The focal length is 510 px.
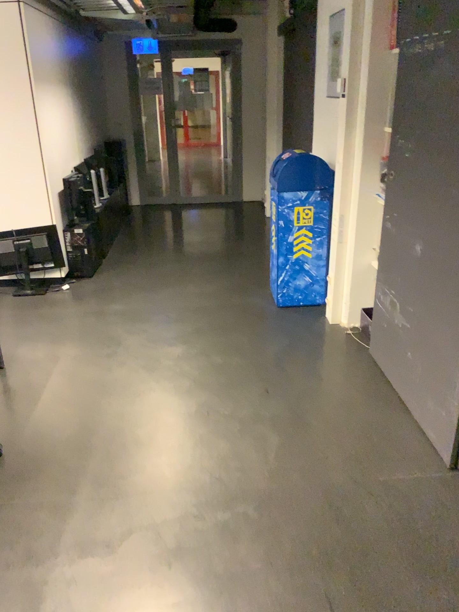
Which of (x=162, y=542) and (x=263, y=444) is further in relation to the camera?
(x=263, y=444)

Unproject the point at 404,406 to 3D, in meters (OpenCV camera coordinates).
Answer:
(0.87, 0.53, 2.53)

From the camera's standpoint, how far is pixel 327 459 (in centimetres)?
219

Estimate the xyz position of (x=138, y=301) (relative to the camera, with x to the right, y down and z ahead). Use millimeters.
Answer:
(-691, 15, 3910)

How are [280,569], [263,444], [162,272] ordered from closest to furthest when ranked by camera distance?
1. [280,569]
2. [263,444]
3. [162,272]

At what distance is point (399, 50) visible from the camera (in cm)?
237

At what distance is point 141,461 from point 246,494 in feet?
1.63

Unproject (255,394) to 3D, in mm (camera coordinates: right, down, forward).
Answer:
(144, 501, 2674)

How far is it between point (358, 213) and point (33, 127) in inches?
100

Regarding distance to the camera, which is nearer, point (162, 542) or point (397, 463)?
point (162, 542)

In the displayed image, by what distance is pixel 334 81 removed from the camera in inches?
138

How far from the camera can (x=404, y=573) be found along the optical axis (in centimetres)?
166

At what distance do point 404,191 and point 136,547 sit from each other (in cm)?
190

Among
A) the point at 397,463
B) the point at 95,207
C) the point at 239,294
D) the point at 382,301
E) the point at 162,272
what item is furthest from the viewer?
the point at 95,207

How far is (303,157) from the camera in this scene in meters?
3.48

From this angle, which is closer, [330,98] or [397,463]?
[397,463]

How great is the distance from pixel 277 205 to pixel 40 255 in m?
2.02

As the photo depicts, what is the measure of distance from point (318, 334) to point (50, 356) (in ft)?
5.54

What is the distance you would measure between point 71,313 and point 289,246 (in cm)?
165

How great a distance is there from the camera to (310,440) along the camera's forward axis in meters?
2.31

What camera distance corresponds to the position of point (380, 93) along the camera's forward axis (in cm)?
263

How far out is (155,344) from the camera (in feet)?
10.6

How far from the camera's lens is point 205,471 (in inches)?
84.4
